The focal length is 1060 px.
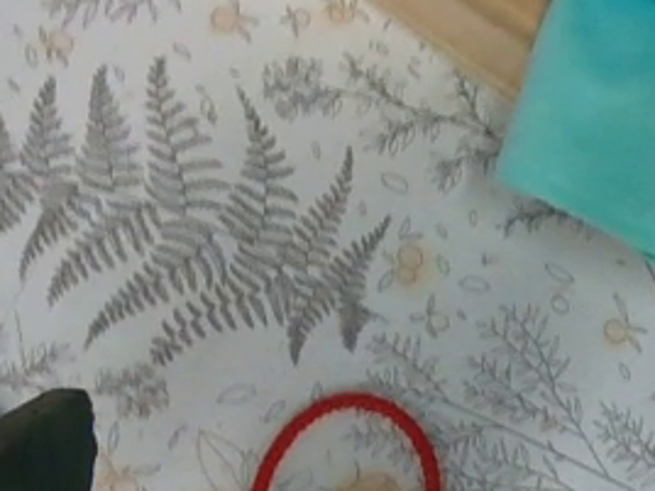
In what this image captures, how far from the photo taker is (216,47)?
375 mm

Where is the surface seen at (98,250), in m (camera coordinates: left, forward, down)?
(0.074, 0.352, 0.002)

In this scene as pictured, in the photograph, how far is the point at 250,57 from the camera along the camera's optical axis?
0.376m

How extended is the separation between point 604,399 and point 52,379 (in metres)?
0.186

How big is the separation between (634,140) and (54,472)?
0.235m

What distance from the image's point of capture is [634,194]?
31.6 cm

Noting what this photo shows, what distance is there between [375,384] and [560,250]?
84mm

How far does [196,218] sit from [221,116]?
0.038 metres

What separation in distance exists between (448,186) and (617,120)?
72mm

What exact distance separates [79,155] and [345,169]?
0.294ft

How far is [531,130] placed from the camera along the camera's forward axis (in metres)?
0.321

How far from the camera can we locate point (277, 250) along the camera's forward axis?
0.360 m

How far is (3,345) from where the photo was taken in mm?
340

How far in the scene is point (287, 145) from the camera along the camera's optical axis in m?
0.370

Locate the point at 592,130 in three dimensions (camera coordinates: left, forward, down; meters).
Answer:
(-0.082, 0.321, -0.035)

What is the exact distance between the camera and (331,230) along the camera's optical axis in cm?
36.5

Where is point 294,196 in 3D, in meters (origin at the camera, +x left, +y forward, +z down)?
(0.011, 0.366, -0.017)

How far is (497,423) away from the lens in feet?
1.170
